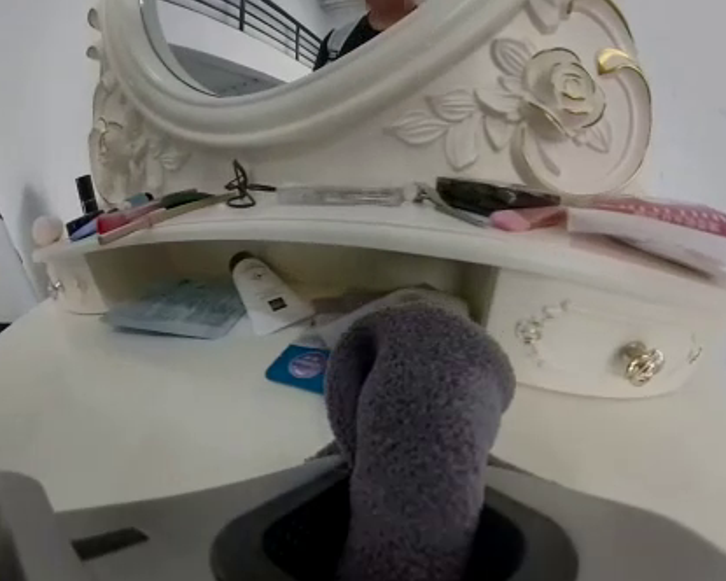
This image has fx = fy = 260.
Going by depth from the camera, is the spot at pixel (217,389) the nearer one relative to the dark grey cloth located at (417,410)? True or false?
false
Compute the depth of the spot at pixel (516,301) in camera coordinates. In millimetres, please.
122 millimetres, roughly.
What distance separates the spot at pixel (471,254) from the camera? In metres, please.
Approximately 0.108 metres.
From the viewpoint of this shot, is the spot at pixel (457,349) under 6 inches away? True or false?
true
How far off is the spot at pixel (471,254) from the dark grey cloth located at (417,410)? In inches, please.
My estimate is 2.9 inches.
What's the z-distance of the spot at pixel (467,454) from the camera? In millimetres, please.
Somewhere near 53 millimetres.
